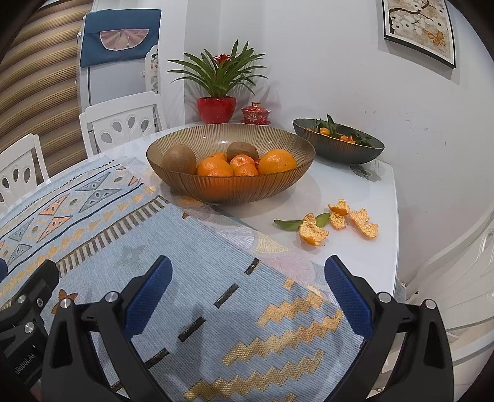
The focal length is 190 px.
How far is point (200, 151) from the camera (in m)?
0.38
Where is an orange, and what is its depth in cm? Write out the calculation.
Pixel: (277, 161)
Edges: (258, 164), (293, 157)
Span in the image = sqrt((293 - 258)**2 + (164 - 157)**2) = 36 px
True span ~ 5.2 cm
Distance = focal length * true span / span in the image = 190 * 5.2 / 36 = 27.4 cm
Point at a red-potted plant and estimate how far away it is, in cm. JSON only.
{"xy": [218, 74], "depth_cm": 55.7}
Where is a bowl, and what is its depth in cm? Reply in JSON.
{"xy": [335, 150], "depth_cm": 38.3}
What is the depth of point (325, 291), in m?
0.15
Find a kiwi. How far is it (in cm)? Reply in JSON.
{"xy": [179, 158], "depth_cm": 24.1}
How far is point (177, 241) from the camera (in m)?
0.19
